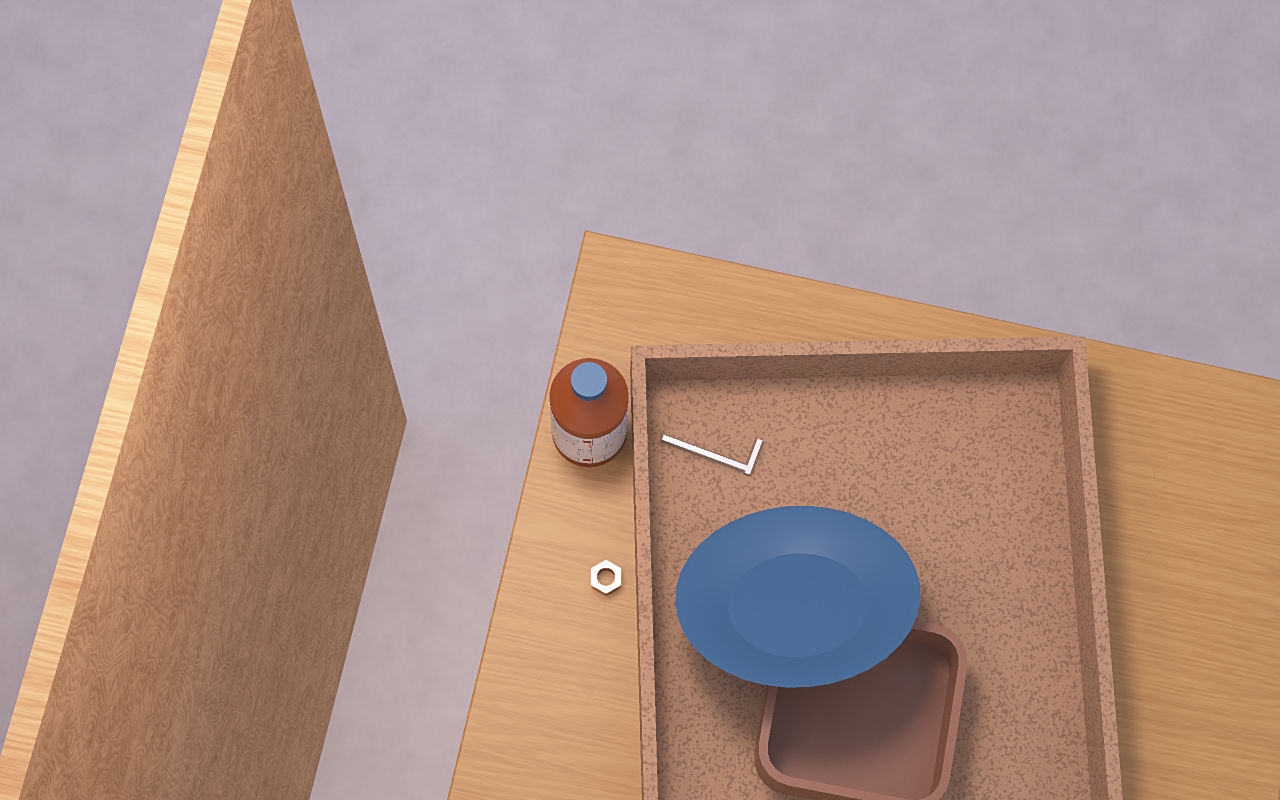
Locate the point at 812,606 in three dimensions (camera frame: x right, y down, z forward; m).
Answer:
(0.147, 0.176, 2.067)

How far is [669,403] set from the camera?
2.186 meters

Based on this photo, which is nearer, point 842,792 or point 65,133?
point 842,792

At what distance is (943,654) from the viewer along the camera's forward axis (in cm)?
212.2

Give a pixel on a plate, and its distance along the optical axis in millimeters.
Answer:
(797, 596), 2077 millimeters

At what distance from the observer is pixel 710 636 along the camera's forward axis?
2040mm

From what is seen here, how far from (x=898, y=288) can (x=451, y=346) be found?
0.587 m

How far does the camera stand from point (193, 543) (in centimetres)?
198.4

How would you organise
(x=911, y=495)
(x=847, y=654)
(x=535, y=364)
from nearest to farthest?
1. (x=847, y=654)
2. (x=911, y=495)
3. (x=535, y=364)

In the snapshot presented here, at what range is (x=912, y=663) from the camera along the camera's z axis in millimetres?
2122

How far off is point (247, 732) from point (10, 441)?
82.0 cm

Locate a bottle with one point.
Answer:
(589,412)

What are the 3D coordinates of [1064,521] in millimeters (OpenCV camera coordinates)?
(379, 108, 2163)

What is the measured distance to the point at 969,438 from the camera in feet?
7.159

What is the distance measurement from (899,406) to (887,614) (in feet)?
0.750

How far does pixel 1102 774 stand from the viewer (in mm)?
2046

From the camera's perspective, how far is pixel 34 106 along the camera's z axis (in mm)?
3209

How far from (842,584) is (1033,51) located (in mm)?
1379

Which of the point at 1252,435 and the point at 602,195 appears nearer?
the point at 1252,435
